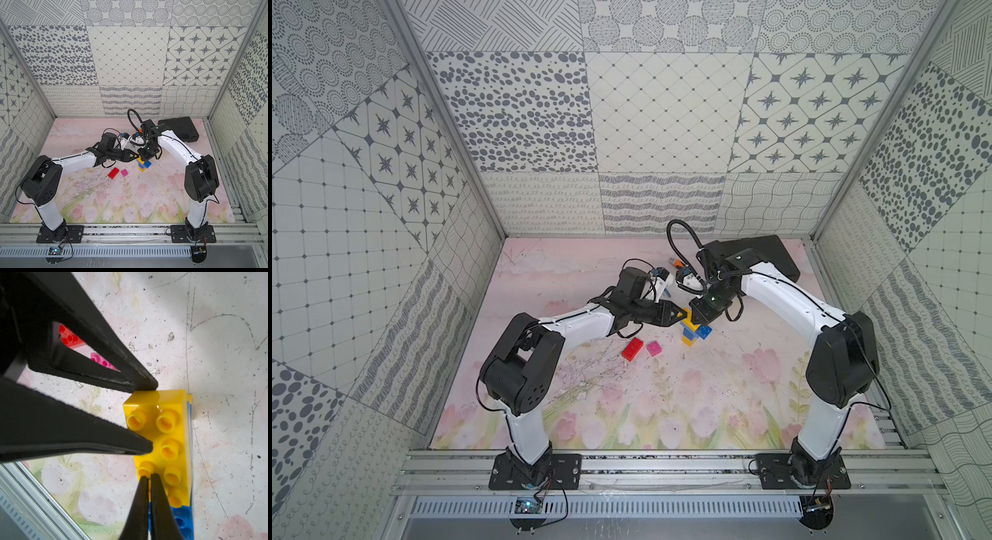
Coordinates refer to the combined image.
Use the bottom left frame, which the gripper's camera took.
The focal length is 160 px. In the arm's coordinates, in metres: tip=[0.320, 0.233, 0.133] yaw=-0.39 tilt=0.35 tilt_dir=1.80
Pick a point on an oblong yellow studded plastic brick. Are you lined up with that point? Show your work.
Oblong yellow studded plastic brick: at (170, 428)
Going straight down, the gripper lands at: (148, 484)
Error right in the picture ≈ 0.012 m
Error up in the picture ≈ 0.036 m
Picture right, in the arm's axes = (cos(yaw), sin(yaw)) = (cos(-0.39), sin(-0.39)) = (0.925, -0.380)
Picture up, in the arm's axes = (-sin(yaw), cos(yaw)) = (0.380, 0.925)
Move = error right × picture right + error up × picture up = 0.012 × (0.925, -0.380) + 0.036 × (0.380, 0.925) = (0.025, 0.029) m
New position = tip + move = (0.320, 0.233) + (0.025, 0.029) = (0.345, 0.262) m
Length of the move = √(0.025² + 0.029²) = 0.038 m
Lined up (within 0.02 m)? 0.038 ≥ 0.02, so no
